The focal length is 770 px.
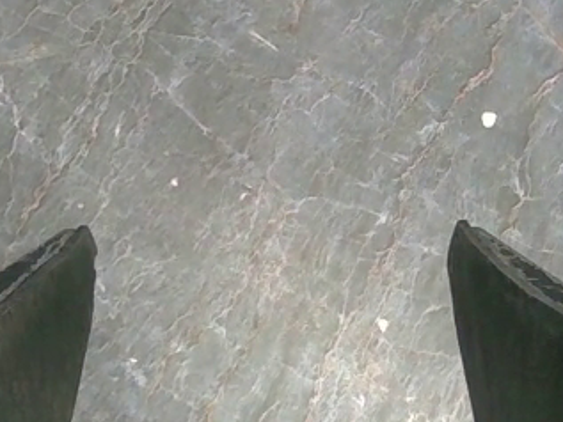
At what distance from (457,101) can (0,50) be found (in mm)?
180

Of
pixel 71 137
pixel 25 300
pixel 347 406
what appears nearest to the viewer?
pixel 25 300

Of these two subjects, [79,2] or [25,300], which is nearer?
[25,300]

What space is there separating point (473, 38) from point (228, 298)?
152 mm

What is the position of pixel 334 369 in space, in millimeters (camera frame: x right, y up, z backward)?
(20, -59, -292)

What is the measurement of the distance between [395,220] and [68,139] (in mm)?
129

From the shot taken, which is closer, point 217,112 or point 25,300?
point 25,300

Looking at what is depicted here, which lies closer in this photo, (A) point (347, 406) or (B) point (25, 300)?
(B) point (25, 300)

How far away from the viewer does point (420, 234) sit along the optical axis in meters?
0.308

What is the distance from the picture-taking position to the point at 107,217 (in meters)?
0.270

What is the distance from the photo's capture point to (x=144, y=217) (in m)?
0.274

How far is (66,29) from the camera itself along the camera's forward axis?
27.0cm

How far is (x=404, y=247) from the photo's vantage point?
305mm

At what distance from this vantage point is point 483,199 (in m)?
0.318

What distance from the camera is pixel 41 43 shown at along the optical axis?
0.877ft

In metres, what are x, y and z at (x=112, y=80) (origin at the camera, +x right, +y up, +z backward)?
(-0.061, 0.047, -0.274)

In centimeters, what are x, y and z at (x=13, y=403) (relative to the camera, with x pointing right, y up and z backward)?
(-3.6, -2.6, -10.5)

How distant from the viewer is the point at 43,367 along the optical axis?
0.118 metres

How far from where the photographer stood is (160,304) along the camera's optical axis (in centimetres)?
27.4

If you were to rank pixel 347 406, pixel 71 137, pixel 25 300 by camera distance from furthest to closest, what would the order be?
pixel 347 406 > pixel 71 137 > pixel 25 300

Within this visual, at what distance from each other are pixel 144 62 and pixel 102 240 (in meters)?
0.066

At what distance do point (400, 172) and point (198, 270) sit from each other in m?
0.090

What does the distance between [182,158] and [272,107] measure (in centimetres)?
4.1
